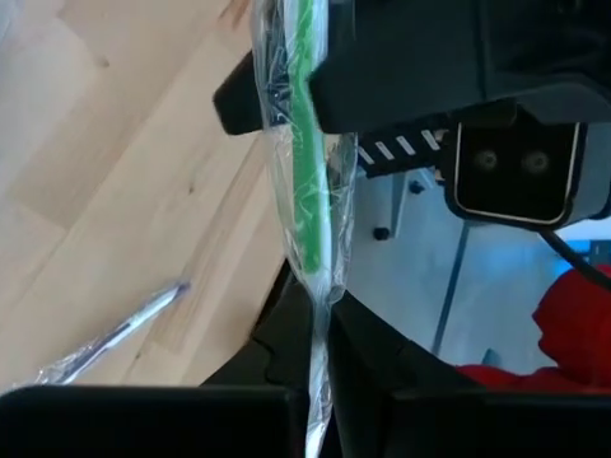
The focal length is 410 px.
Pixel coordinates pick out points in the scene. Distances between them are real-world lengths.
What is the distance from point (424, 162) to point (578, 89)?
0.651 meters

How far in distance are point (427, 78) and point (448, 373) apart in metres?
0.060

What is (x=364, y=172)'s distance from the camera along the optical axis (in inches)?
32.23

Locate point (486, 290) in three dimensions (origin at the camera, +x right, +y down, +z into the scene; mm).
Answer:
(1125, 386, 2644)

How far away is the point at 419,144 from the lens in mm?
695

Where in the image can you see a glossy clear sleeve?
[304, 191]

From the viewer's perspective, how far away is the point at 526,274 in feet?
10.141

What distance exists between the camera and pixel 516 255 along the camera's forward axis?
2997 mm

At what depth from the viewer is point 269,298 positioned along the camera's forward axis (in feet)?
1.372

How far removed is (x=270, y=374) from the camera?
62mm

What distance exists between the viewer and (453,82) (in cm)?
9.1

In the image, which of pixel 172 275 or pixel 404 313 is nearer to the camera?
pixel 172 275

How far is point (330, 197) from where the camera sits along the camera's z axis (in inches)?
4.10

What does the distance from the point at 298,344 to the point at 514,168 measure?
0.139 m

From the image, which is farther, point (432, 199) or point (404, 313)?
point (432, 199)

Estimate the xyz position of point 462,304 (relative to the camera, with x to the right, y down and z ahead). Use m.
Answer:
(0.895, 0.435, 2.421)

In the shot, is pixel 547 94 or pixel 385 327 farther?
pixel 547 94

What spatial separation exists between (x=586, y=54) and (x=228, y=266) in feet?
1.072
